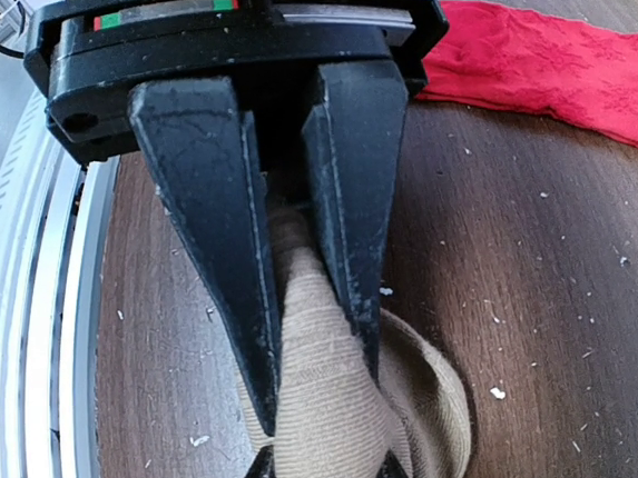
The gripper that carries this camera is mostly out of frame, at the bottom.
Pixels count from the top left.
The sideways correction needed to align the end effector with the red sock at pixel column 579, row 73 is 5 inches to the right.
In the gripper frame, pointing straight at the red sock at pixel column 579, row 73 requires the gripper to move up.
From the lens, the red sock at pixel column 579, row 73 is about 5 inches away.
